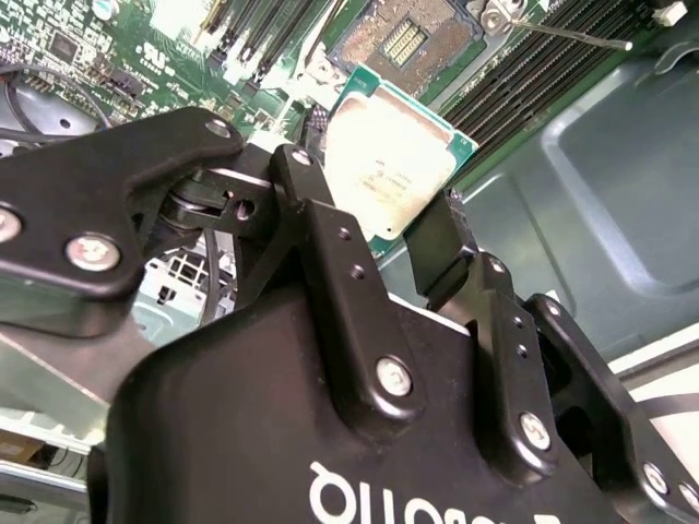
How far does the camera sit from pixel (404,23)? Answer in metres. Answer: ~0.204 metres
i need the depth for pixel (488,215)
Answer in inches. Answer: ~9.6 inches
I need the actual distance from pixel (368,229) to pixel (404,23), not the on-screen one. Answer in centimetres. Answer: ~11.2 centimetres
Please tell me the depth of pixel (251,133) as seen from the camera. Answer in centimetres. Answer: ~24.8 centimetres
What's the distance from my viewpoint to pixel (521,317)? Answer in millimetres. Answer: ~105 millimetres
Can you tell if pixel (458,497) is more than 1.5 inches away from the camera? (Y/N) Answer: Y
